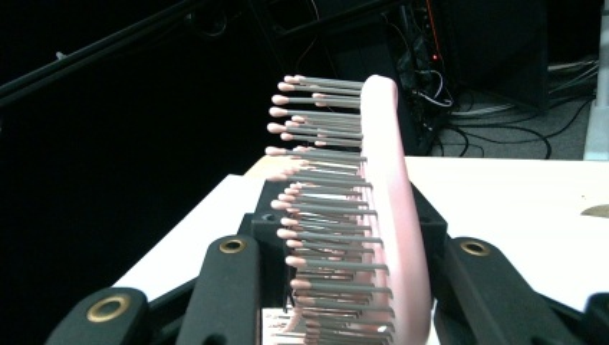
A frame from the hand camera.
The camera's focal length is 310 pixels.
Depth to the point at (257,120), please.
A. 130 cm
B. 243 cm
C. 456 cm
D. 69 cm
A.
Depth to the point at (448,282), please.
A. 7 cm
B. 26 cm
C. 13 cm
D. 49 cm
A.
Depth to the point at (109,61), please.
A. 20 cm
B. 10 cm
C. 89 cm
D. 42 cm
C.
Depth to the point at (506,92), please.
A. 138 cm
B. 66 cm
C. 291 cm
A.
